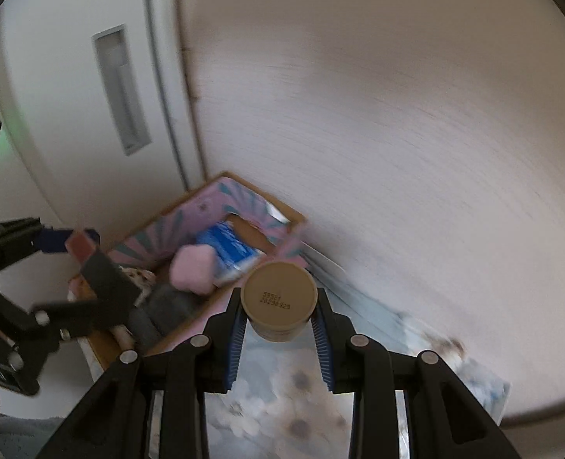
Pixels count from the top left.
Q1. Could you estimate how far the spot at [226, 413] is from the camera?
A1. 0.241 meters

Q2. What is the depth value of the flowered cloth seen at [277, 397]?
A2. 0.257 meters

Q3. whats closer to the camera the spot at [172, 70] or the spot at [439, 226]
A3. the spot at [439, 226]

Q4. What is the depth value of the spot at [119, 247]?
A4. 0.284 meters

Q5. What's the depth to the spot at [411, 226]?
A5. 0.224 meters

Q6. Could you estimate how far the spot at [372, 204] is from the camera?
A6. 0.244 meters

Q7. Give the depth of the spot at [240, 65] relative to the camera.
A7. 0.232 meters

